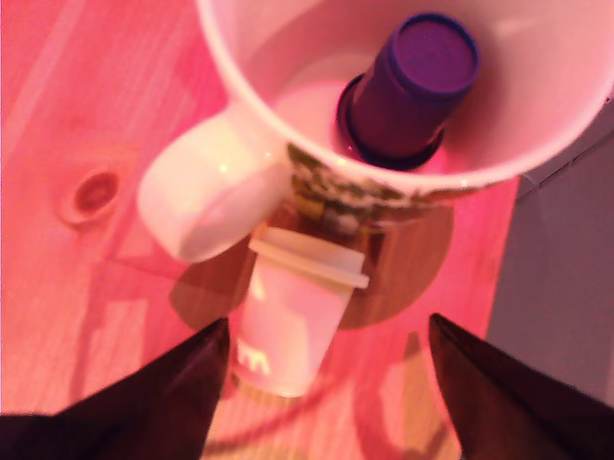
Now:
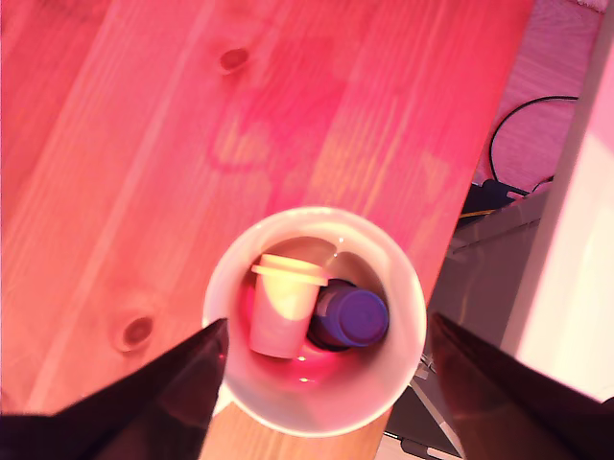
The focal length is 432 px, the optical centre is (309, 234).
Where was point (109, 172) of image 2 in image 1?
out of view
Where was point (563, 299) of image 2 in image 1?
out of view
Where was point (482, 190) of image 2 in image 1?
hidden
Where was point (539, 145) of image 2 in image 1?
hidden
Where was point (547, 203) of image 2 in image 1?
out of view
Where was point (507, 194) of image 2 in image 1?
hidden
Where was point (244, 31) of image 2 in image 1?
out of view
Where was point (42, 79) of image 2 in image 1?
out of view
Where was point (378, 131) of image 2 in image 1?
out of view
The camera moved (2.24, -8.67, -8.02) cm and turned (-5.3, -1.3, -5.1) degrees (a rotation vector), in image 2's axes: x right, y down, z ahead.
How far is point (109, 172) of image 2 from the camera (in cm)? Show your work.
In image 1: out of view, so can't triangulate
Depth by eye ≈ 23.7 cm
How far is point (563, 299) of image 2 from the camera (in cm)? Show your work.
In image 1: out of view, so can't triangulate
Depth by eye ≈ 23.4 cm
